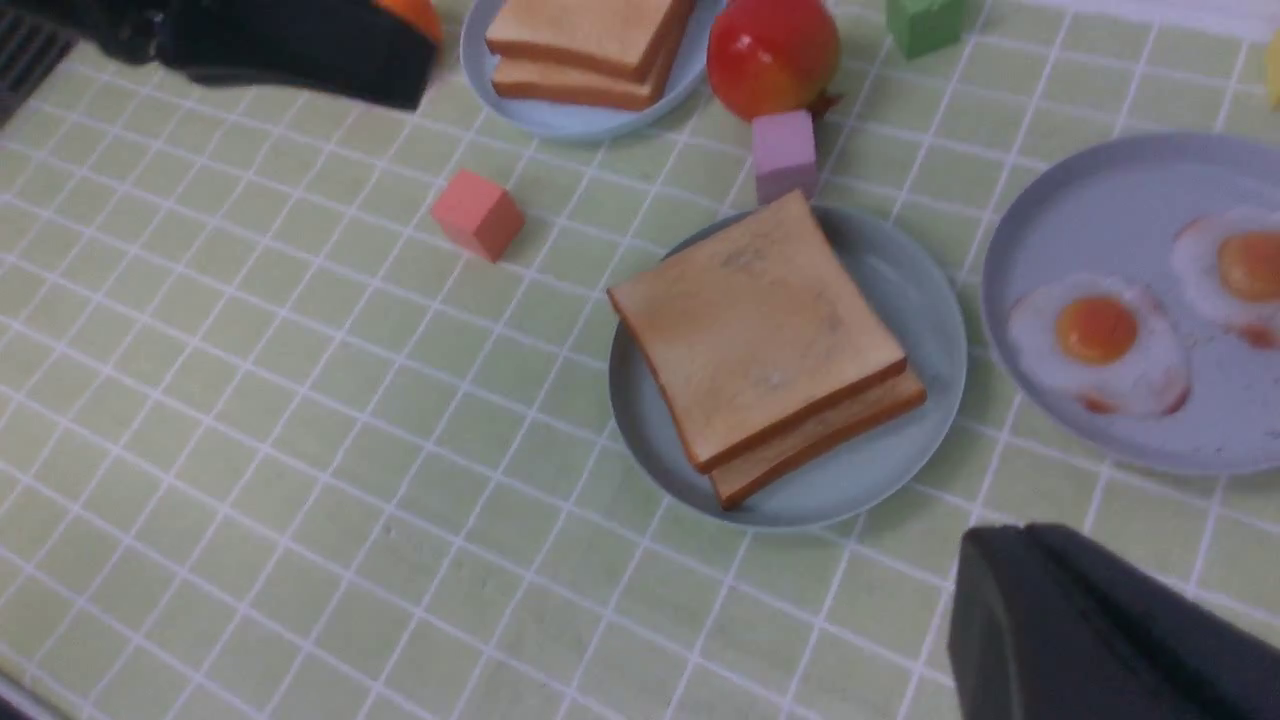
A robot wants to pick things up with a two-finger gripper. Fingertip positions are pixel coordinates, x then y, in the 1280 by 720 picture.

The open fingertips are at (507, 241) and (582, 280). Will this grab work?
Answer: No

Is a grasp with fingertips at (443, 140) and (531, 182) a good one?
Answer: No

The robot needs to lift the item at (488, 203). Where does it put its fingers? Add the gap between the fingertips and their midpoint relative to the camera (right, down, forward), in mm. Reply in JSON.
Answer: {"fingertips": [[469, 287], [517, 172]], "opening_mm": 87, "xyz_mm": [-103, -93, 566]}

